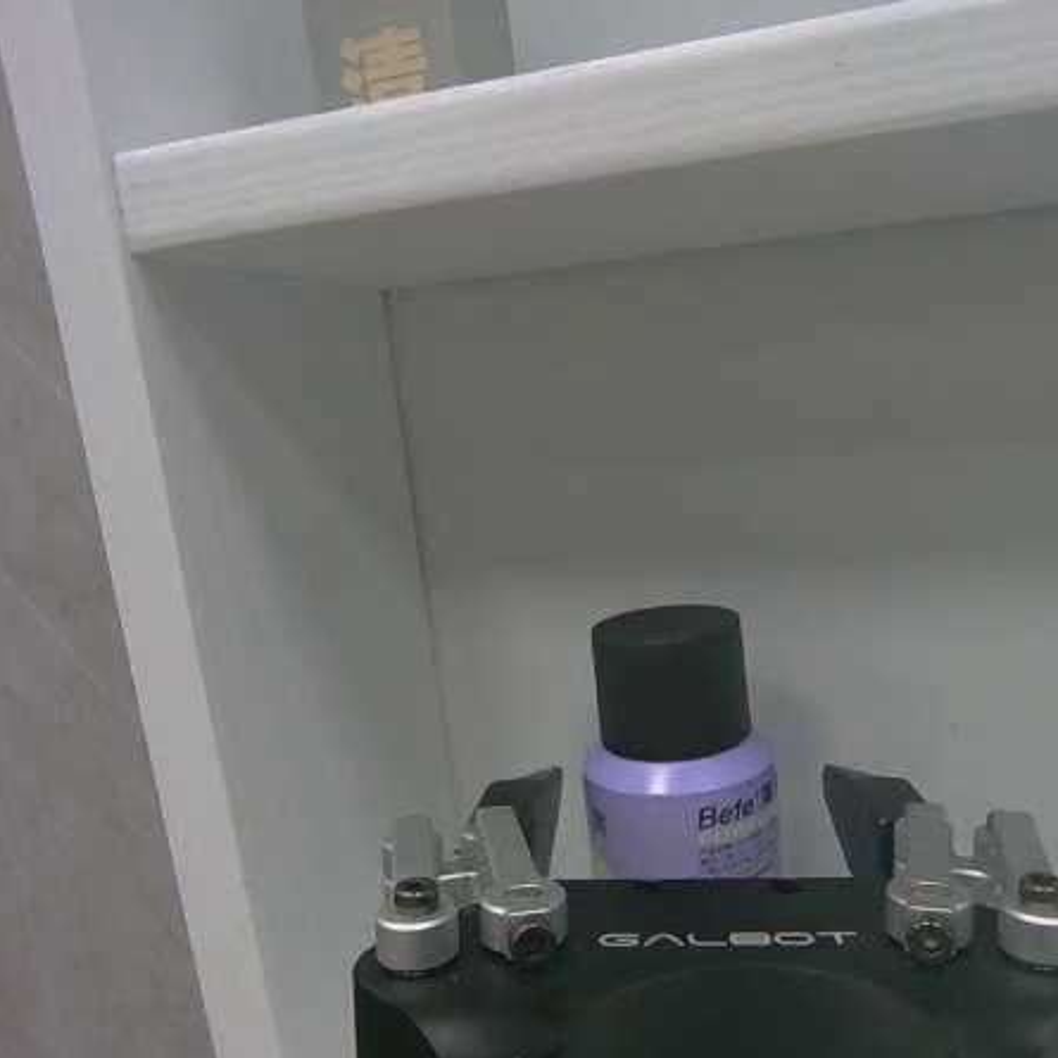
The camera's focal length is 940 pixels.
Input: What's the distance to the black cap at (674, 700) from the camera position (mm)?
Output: 190 mm
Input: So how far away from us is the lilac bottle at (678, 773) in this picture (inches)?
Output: 7.5 in
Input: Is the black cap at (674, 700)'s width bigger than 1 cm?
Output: yes
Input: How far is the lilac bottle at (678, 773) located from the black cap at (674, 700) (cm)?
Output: 1.5 cm
